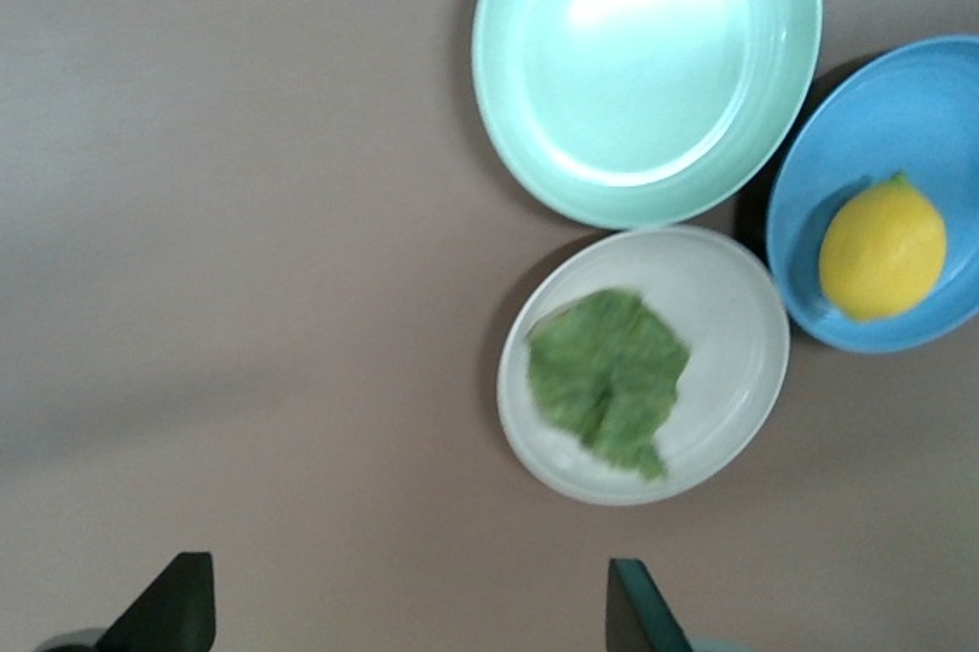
How far are the gripper fingertips from the lemon? Give it in inches. Spell it out.

Fifteen inches

Sideways distance, fingertips to the blue plate near (917, 114)? Give it in inches. Spell it out.

Right by twelve inches

Using the camera on the wrist, should the hand be nudged up or down to point right at the blue plate near (917, 114)?

Up

What's the distance from my viewpoint to the blue plate near (917, 114)? Give it in inches. Spell it out.

Sixteen inches

